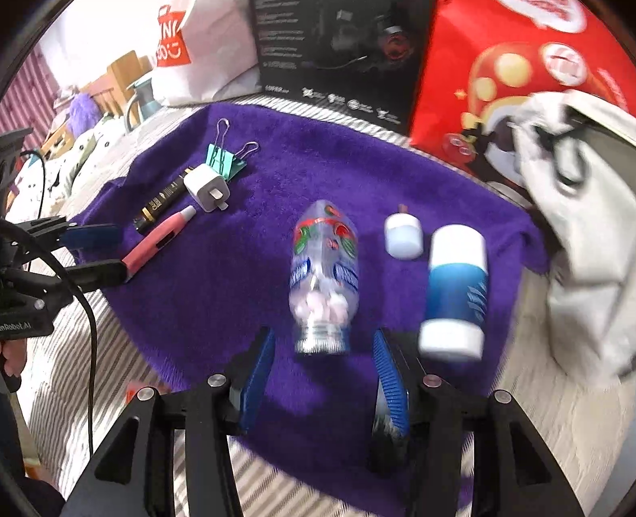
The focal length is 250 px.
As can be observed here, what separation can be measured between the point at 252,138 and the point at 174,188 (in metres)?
0.09

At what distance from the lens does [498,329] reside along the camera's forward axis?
0.11 m

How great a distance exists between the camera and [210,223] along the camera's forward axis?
0.18m

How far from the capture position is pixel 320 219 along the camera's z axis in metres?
0.13

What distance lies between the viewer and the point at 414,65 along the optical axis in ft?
0.53

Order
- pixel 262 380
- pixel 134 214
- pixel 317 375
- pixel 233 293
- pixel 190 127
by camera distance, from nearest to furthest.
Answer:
1. pixel 262 380
2. pixel 317 375
3. pixel 233 293
4. pixel 134 214
5. pixel 190 127

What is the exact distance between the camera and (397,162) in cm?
16.9

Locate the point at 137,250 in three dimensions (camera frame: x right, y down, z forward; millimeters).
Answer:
(-145, -8, 161)

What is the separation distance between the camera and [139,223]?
17.9 centimetres

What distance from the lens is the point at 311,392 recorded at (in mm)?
124

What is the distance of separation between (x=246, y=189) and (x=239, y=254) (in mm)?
62

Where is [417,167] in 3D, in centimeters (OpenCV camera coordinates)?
(7.3, -6.8, 16.3)

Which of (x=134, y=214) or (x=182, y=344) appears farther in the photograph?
(x=134, y=214)

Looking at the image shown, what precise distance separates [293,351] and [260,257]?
0.219ft

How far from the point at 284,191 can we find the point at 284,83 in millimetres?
185

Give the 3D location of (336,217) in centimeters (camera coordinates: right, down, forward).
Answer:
(1.0, -2.2, 13.5)

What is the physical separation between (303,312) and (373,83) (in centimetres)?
22.9

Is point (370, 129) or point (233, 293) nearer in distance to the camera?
point (233, 293)

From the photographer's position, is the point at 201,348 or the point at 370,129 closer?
the point at 201,348

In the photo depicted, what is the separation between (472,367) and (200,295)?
0.17 meters

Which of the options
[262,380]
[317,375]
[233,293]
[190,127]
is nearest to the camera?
[262,380]

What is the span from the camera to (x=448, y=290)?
0.11 metres

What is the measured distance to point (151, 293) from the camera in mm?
156
